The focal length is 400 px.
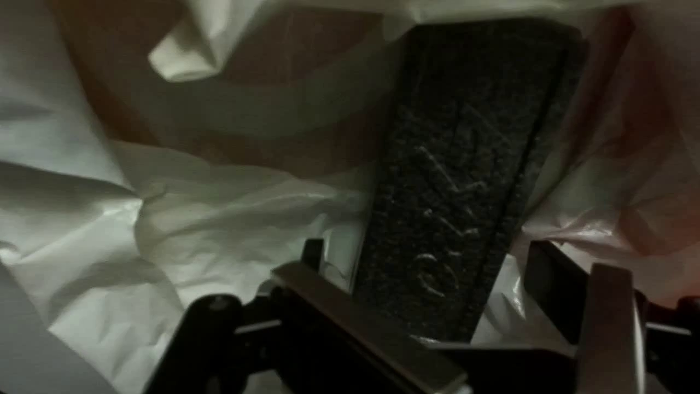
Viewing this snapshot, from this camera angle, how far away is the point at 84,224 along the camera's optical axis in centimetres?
13.5

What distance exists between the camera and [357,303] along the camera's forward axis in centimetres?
10.1

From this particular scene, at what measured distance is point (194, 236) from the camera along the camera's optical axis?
0.568ft

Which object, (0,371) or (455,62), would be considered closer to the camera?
(455,62)

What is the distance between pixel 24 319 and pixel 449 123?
294 millimetres

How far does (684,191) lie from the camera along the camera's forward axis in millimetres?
135

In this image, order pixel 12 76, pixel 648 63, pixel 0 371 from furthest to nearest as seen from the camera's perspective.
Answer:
1. pixel 0 371
2. pixel 648 63
3. pixel 12 76

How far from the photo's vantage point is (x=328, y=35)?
0.461 ft

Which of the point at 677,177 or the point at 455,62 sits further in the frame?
the point at 677,177

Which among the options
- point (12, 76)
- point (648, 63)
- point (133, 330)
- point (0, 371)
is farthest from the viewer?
point (0, 371)

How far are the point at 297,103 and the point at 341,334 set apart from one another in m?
0.097

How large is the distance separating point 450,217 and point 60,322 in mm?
141

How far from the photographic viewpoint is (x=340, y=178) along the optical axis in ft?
0.577

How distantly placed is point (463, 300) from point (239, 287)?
102 millimetres

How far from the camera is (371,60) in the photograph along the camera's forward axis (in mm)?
145

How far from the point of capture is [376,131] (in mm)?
161

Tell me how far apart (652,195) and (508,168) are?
2.52 inches

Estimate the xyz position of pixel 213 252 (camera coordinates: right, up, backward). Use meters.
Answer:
(-0.062, -0.024, -0.179)

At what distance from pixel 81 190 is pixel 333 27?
0.326 ft

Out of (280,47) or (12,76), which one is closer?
(12,76)

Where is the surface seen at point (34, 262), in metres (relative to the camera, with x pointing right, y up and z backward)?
(-0.105, -0.021, -0.133)

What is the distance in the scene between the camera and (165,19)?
0.462 feet

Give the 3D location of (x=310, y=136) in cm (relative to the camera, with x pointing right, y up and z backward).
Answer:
(-1.7, 2.6, -16.5)
